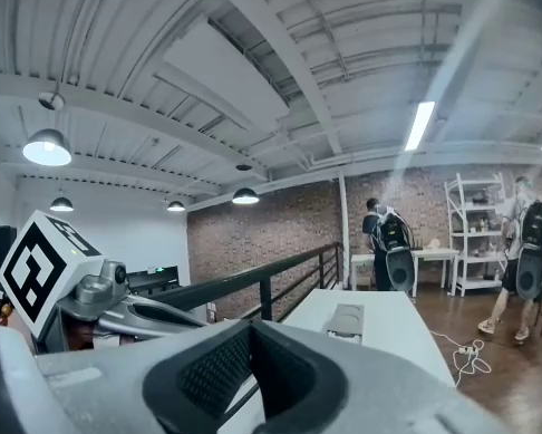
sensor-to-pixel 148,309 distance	0.1 m
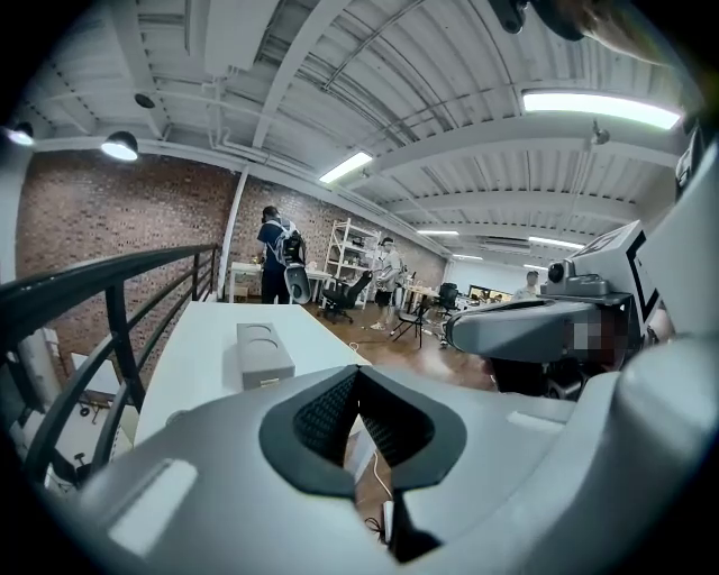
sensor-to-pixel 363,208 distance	4.2 m
